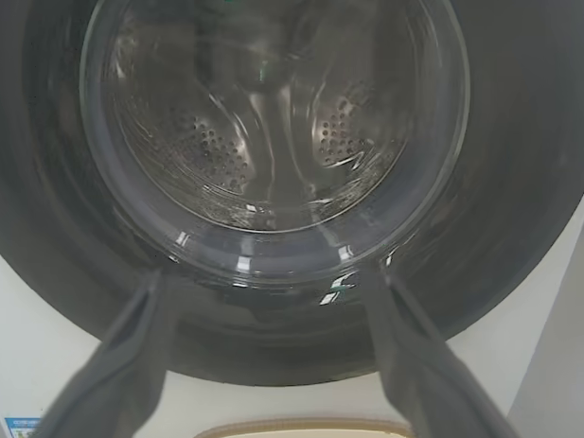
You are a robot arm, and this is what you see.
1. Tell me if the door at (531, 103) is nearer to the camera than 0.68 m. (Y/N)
Y
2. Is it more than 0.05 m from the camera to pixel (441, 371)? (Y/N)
Y
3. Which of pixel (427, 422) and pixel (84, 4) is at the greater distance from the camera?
pixel (84, 4)
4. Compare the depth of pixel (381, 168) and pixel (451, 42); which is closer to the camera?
pixel (451, 42)
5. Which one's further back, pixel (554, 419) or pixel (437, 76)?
pixel (554, 419)
